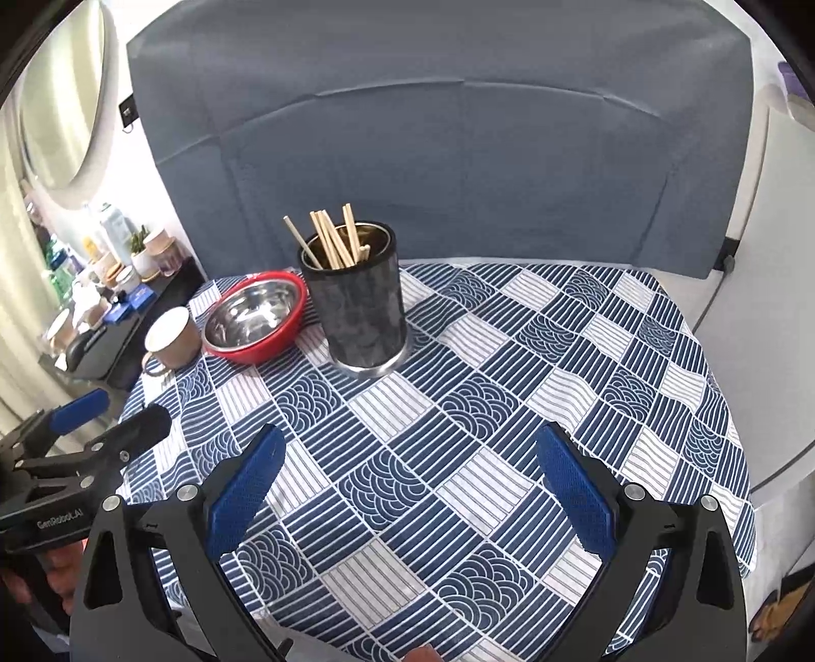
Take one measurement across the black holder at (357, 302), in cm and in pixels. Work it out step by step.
Physical size ≈ 9.4 cm
Opposite edges: (319, 317), (400, 288)
Size in the image = √((400 − 319)² + (317 − 288)²) = 86 px
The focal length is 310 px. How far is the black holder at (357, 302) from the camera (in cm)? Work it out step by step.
Distance = focal length × physical size / size in the image = 310 × 9.4 / 86 = 33.9 cm
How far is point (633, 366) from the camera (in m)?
0.356
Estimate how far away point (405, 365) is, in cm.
40.2
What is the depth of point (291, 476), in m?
0.309
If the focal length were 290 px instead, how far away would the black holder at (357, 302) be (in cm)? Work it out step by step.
Distance = focal length × physical size / size in the image = 290 × 9.4 / 86 = 31.7 cm
